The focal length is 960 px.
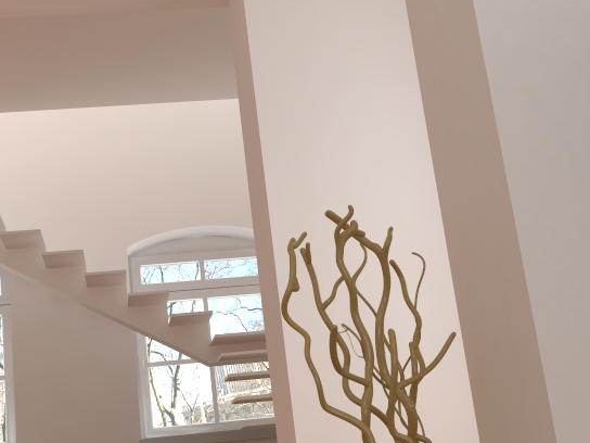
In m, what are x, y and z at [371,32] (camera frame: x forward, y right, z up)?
(4.53, 0.35, 0.88)

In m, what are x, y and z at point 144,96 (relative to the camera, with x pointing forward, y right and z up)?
(7.00, -1.10, 0.92)

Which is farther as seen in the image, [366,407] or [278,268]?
[278,268]

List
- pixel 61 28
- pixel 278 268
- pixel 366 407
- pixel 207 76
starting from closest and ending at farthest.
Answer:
pixel 366 407
pixel 278 268
pixel 61 28
pixel 207 76

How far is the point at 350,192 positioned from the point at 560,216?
259cm

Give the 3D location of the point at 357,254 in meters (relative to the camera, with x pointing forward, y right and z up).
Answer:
(4.23, 0.27, -0.14)

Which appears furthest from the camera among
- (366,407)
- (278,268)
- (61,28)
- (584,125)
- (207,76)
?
(207,76)

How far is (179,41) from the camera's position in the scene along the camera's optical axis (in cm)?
622

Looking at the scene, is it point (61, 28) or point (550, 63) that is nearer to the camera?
point (550, 63)

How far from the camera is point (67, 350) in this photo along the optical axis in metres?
7.76

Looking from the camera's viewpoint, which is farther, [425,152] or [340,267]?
[425,152]

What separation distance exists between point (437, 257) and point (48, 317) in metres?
4.45

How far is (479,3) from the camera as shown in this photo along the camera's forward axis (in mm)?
1811

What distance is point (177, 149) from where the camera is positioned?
27.5ft

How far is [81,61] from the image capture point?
6.30 meters

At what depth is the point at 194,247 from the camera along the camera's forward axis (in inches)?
336

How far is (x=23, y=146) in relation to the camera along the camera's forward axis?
321 inches

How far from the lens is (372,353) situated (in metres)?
1.71

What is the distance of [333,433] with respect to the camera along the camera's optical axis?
4001mm

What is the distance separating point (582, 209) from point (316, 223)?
8.32ft

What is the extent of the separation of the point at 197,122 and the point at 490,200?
6.84m

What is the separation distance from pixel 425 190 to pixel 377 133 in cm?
34

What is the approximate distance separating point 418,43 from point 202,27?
13.5 feet
